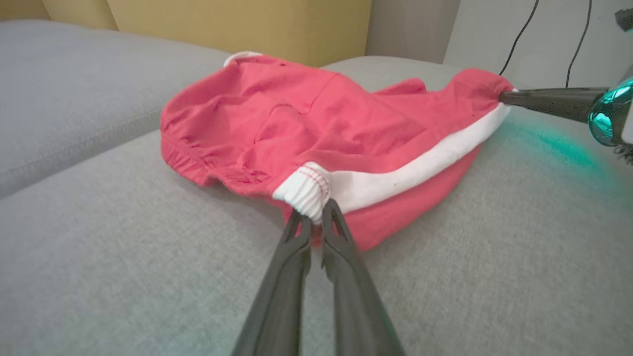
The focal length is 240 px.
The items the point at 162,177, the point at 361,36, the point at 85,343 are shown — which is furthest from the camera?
the point at 361,36

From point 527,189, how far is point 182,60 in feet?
2.050

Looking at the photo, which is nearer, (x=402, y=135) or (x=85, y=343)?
(x=85, y=343)

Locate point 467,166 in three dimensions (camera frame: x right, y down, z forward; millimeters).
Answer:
(118, -17, 188)

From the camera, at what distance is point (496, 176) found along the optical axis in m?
0.194

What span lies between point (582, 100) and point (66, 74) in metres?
0.747

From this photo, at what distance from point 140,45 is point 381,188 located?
788 mm

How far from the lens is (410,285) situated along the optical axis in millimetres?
123

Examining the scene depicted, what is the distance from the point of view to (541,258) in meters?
0.142

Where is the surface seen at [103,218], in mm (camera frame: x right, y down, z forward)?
(-140, 19, 154)

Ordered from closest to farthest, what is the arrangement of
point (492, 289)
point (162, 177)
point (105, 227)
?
point (492, 289)
point (105, 227)
point (162, 177)

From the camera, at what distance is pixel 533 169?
0.207 metres

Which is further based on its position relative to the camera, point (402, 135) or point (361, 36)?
point (361, 36)

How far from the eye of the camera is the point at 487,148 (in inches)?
8.82

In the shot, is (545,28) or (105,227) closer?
(105,227)

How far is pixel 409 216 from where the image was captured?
0.462 ft

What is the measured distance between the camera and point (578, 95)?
19.2cm

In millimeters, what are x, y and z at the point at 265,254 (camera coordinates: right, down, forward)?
(-28, 36, 133)

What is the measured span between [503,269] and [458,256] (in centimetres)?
2.6

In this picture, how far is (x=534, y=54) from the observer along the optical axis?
2.543ft

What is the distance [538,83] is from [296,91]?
99.5 cm

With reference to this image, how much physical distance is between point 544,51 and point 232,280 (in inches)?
44.65

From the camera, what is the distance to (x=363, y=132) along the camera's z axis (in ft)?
0.629
